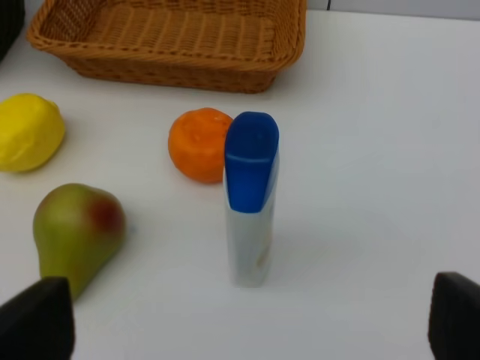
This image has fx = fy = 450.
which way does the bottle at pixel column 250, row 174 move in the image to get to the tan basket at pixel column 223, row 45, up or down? up
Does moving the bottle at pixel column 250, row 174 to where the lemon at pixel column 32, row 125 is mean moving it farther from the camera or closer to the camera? farther
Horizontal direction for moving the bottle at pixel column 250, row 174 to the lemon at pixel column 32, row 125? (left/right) left
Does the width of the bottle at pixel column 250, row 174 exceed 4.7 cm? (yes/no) no
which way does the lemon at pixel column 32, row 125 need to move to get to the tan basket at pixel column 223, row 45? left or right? right
